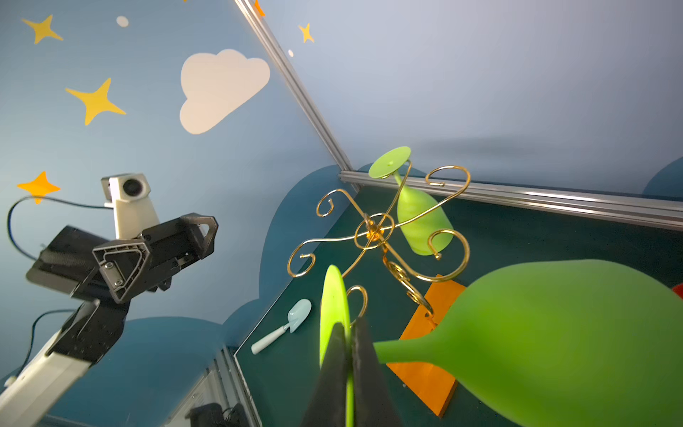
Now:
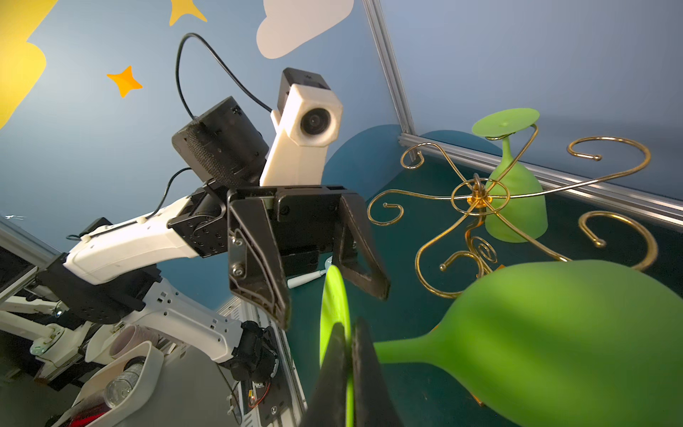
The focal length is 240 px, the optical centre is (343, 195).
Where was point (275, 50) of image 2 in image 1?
[199, 126]
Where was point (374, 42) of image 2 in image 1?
[296, 100]
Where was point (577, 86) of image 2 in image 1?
[452, 115]
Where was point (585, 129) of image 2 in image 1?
[469, 146]
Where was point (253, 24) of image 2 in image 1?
[175, 106]
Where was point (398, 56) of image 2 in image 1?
[319, 108]
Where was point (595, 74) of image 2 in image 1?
[460, 105]
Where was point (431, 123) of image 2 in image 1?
[362, 159]
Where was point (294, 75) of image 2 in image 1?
moved
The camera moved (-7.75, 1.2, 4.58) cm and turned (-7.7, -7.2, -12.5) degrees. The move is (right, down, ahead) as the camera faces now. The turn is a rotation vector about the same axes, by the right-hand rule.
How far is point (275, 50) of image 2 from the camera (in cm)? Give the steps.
Match in image 1: (199, 126)
Lens distortion: small, but non-square pixels can throw off triangulation
Depth ≈ 64.3 cm
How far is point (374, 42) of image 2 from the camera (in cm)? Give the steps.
Match in image 1: (296, 100)
Lens distortion: small, but non-square pixels can throw off triangulation
Depth ≈ 75.3 cm
